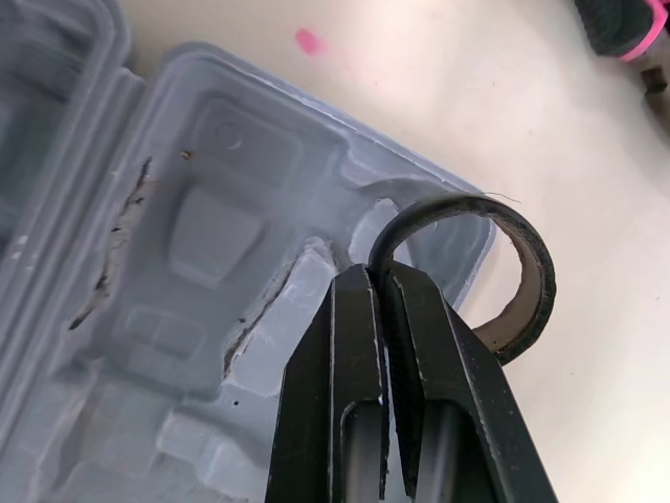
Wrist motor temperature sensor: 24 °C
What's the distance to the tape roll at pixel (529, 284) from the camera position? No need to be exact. approx. 9 centimeters
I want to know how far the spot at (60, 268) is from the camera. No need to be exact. approx. 12 centimeters
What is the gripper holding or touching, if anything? A curved black strip or ring
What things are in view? Grey plastic case, black gripper jaws, curved black strip, pale surface, pink mark, part of a dark object with a pink band
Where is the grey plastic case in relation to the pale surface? The grey plastic case is on the pale surface.
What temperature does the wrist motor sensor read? The wrist motor sensor reads 24 °C.
